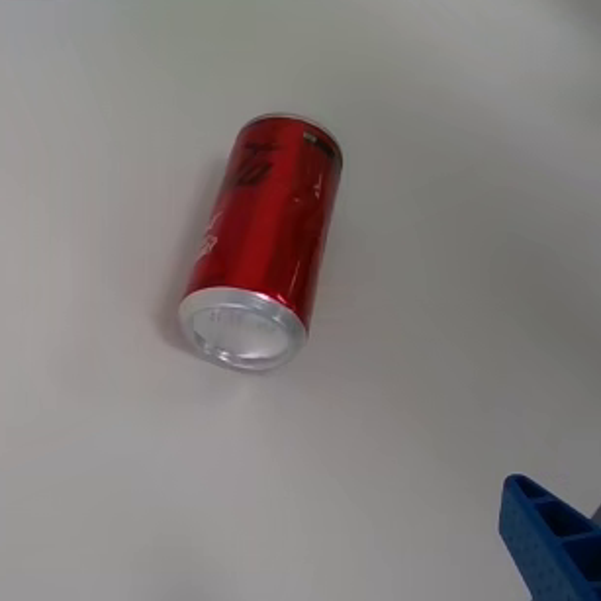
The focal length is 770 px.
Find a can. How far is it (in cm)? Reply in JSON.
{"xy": [261, 241], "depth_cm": 29.8}
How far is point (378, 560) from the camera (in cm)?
29.2
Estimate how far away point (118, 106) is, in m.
0.390
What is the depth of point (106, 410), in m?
0.302
